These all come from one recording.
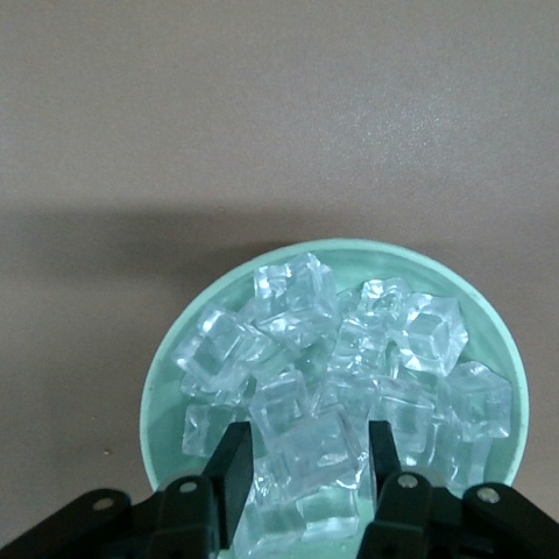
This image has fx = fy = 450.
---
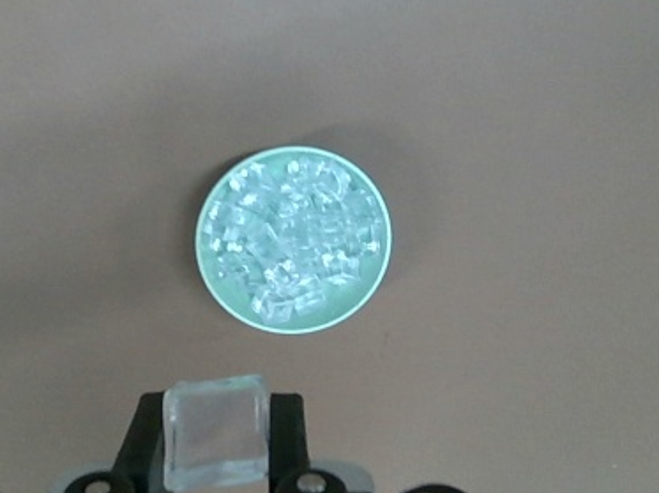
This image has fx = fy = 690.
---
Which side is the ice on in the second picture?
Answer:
Left
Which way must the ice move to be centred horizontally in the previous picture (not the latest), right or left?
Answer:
Left
